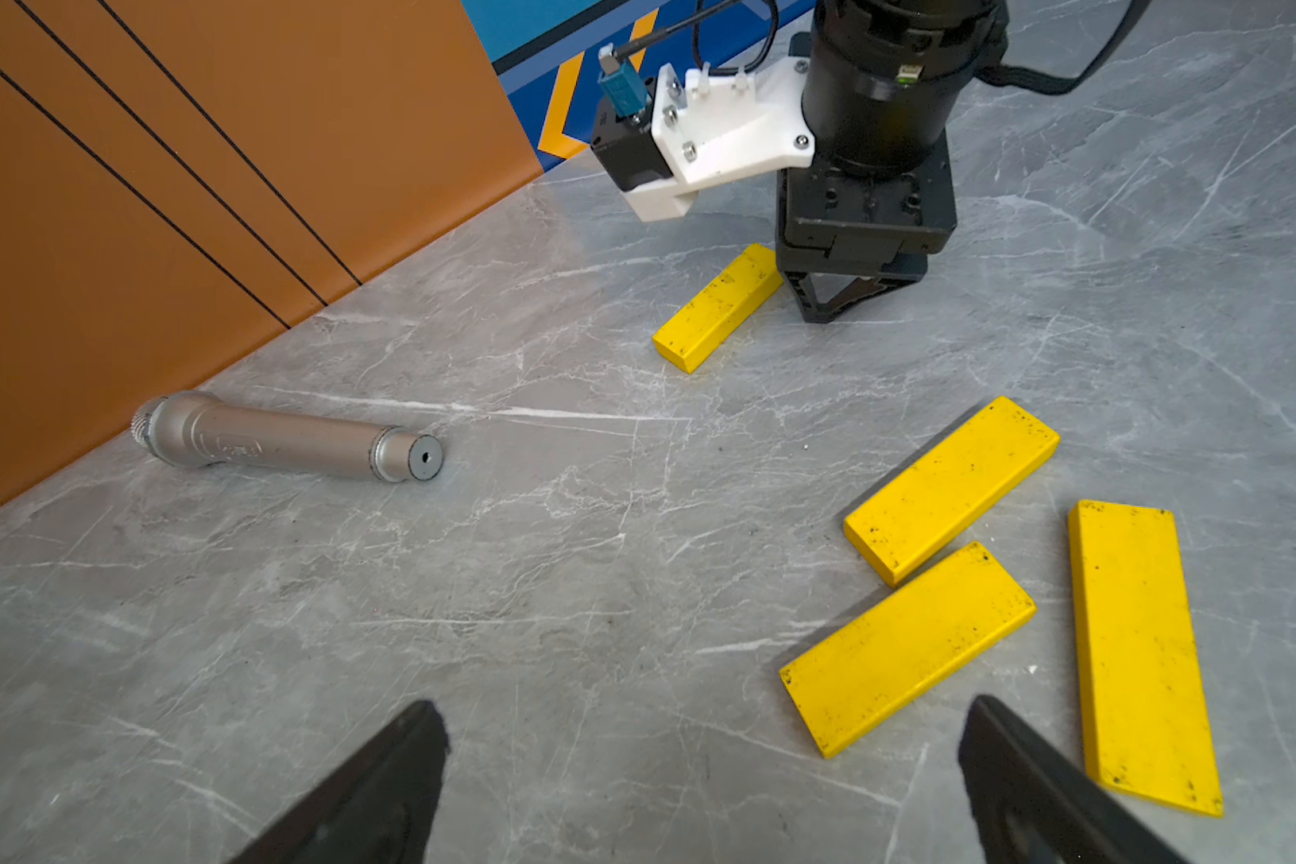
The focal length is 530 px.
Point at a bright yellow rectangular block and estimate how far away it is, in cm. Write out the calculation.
Position in the image: (931, 503)
Edges: (865, 557), (1033, 417)
Size in pixels = √((1033 - 865)² + (557 - 417)²) = 219 px
Actual size ≈ 9.3 cm
Depth = focal length × actual size / size in pixels = 530 × 9.3 / 219 = 22.5 cm
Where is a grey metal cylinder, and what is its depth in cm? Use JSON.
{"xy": [190, 427], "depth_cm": 34.6}
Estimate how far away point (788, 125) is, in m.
0.214
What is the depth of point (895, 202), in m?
0.211
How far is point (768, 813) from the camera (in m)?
0.189
